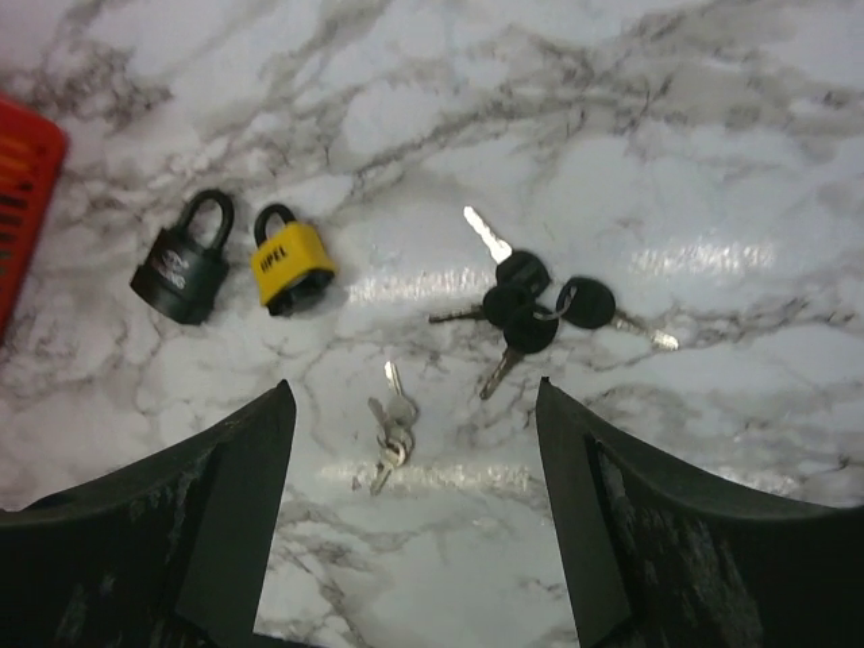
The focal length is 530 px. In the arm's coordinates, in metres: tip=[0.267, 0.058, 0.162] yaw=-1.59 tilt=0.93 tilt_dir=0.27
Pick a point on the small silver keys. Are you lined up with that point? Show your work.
Small silver keys: at (390, 429)
Where the gripper would land if it went straight down: (523, 362)
Error right in the picture ≈ -0.081 m
Error up in the picture ≈ -0.042 m
Picture right, in the arm's axes = (cos(yaw), sin(yaw)) = (cos(-1.59), sin(-1.59)) = (-0.019, -1.000)
Picture up, in the arm's axes = (-sin(yaw), cos(yaw)) = (1.000, -0.019)
Move = error right × picture right + error up × picture up = -0.081 × (-0.019, -1.000) + (-0.042) × (1.000, -0.019) = (-0.040, 0.082) m
New position = tip + move = (0.267, 0.058) + (-0.040, 0.082) = (0.227, 0.140) m
Distance to move = √((-0.040)² + 0.082²) = 0.091 m
Lined up (within 0.02 m)? 0.091 ≥ 0.02, so no
